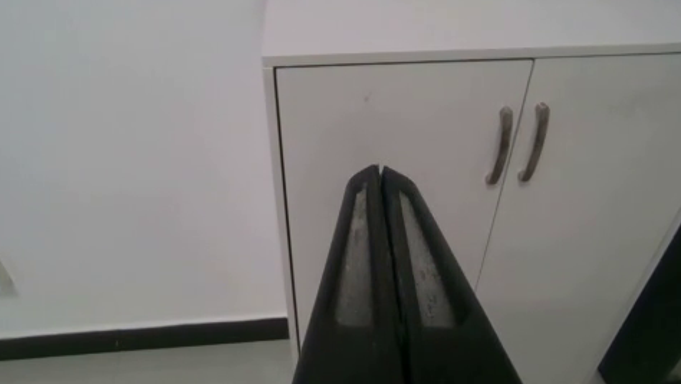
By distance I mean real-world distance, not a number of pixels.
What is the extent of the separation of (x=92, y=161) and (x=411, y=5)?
541 mm

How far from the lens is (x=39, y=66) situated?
2.154 ft

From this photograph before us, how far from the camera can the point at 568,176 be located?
517 mm

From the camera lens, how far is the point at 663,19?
497 mm

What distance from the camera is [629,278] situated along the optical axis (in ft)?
2.080

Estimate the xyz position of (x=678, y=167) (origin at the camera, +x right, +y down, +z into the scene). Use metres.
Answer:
(0.380, -0.027, 0.528)

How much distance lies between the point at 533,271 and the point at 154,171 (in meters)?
0.588

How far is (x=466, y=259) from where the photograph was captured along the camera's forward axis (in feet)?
1.888

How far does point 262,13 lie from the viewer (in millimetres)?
645

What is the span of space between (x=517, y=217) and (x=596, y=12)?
0.238 meters

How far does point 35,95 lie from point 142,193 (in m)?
0.208

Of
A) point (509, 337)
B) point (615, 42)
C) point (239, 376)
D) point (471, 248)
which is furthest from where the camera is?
point (239, 376)

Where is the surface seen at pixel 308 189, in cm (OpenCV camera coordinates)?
(-3.3, -0.3, 47.8)

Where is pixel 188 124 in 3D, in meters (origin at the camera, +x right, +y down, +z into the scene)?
(-0.232, -0.103, 0.725)

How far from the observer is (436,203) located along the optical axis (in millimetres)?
514

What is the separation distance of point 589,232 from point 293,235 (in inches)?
14.15

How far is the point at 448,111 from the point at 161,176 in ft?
1.680

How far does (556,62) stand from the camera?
1.425 ft

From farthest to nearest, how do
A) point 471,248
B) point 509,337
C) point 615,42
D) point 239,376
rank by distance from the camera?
1. point 239,376
2. point 509,337
3. point 471,248
4. point 615,42

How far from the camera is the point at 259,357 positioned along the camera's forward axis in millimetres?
995

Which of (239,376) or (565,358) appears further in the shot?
(239,376)

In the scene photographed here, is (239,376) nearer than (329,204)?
No
